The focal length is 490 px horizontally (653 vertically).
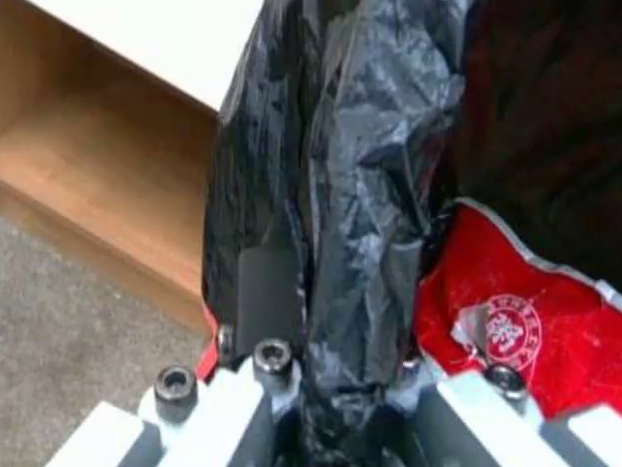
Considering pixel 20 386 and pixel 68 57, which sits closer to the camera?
pixel 20 386

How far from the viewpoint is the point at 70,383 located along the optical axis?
0.563m

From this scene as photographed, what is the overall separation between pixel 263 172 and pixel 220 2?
343 millimetres

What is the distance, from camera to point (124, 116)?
0.756 meters

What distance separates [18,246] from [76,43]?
0.893ft

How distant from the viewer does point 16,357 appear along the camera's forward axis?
55.0 cm

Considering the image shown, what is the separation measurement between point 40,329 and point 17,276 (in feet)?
0.237

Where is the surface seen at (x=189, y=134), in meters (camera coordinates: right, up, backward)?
(-0.206, 0.124, -0.794)

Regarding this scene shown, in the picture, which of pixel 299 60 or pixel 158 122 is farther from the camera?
pixel 158 122

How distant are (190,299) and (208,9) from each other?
303 mm

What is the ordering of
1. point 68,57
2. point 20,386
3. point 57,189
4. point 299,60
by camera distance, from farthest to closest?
point 68,57 > point 57,189 > point 20,386 > point 299,60

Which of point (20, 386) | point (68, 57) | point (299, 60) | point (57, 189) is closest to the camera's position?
point (299, 60)

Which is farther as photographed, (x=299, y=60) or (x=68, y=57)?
(x=68, y=57)

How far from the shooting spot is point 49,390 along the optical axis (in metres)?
0.547

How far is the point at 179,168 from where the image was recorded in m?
0.741

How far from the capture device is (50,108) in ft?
2.294

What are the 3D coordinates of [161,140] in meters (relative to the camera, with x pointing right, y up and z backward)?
(-0.242, 0.112, -0.757)

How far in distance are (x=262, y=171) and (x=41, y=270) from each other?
60.8 cm

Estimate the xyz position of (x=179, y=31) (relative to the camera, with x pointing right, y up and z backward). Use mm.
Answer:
(-129, 147, -459)

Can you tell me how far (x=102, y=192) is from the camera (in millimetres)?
654

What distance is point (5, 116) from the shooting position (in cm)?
62.6

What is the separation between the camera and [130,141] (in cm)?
73.0

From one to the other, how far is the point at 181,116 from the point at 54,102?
20.3 centimetres
